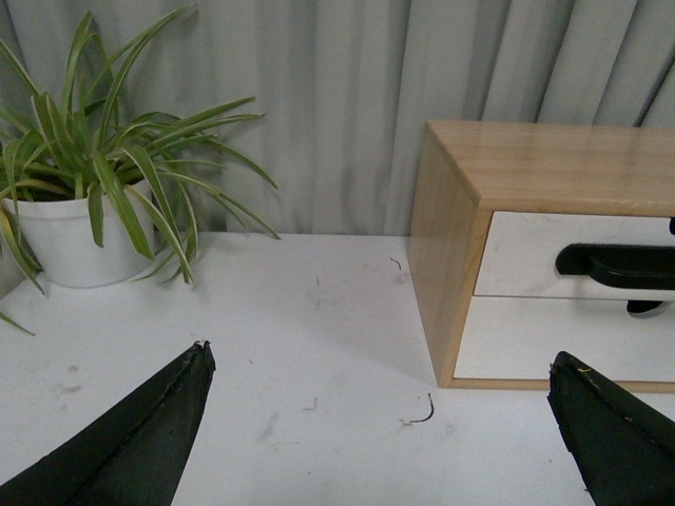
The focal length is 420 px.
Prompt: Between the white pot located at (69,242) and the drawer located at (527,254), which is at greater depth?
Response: The white pot

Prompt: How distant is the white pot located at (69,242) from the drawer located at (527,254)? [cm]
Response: 49.4cm

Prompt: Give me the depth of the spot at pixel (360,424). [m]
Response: 0.385m

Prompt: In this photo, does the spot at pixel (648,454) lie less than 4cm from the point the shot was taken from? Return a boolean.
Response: False

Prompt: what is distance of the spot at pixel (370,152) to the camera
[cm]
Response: 61.4cm

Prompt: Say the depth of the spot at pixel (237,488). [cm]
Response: 32.9cm

